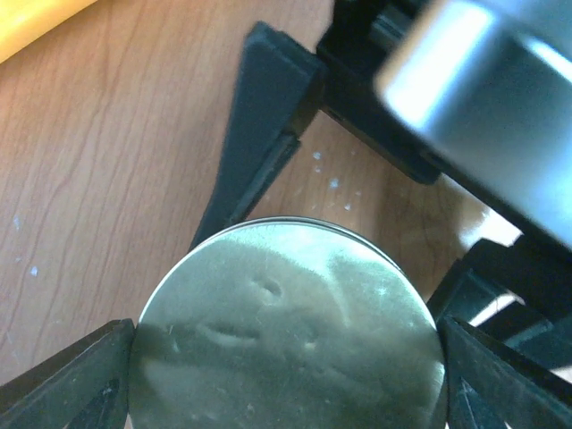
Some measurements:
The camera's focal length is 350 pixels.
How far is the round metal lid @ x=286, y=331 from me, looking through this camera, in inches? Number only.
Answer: 3.5
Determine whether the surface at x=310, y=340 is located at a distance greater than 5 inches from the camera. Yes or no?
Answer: no
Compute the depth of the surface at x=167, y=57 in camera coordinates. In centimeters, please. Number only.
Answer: 16.9
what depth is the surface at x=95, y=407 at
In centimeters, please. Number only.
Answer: 8.1
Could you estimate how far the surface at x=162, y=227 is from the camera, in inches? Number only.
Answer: 6.3
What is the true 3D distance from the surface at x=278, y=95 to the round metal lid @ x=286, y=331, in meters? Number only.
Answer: 0.059
